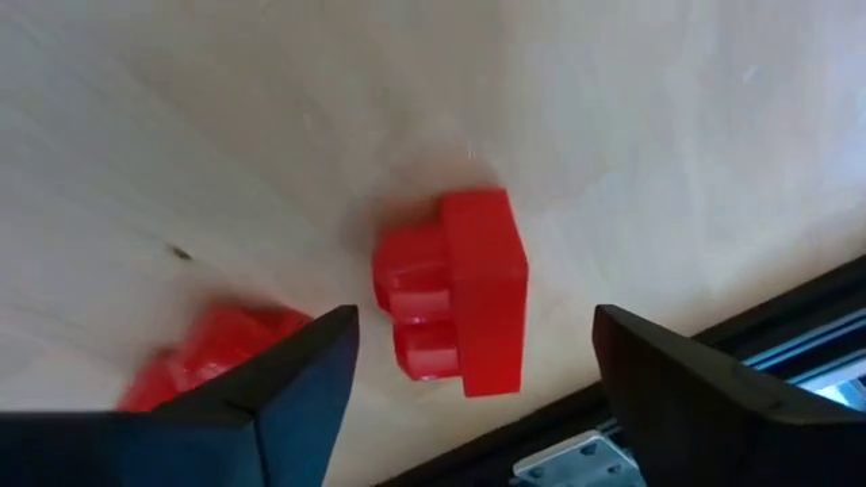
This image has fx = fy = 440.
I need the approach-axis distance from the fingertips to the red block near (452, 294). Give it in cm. approx. 0.7 cm
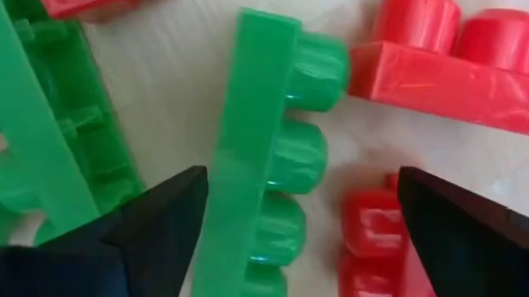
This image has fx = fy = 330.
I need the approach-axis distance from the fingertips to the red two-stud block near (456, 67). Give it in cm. approx. 1.0 cm
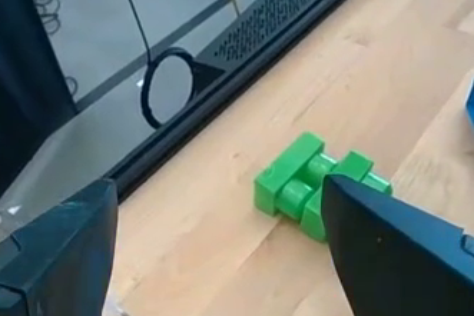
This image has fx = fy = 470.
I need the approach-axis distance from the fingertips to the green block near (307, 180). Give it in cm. approx. 21.3 cm
